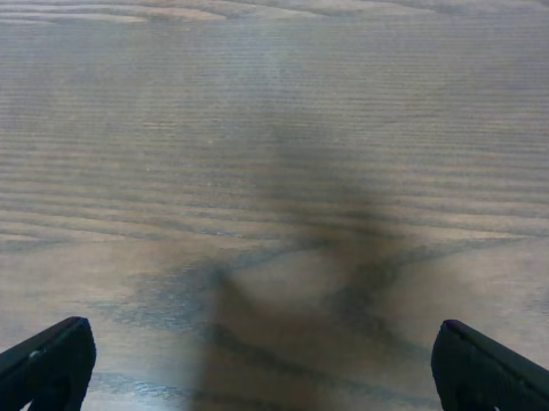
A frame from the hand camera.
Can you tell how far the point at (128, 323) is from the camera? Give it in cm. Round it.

Approximately 19 centimetres

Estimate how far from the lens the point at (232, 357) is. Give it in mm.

Approximately 180 millimetres

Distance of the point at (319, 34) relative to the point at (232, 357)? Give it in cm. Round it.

Approximately 23 centimetres

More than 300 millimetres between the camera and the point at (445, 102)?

No

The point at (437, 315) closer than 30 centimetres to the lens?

Yes

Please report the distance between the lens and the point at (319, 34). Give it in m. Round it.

Approximately 0.28 metres

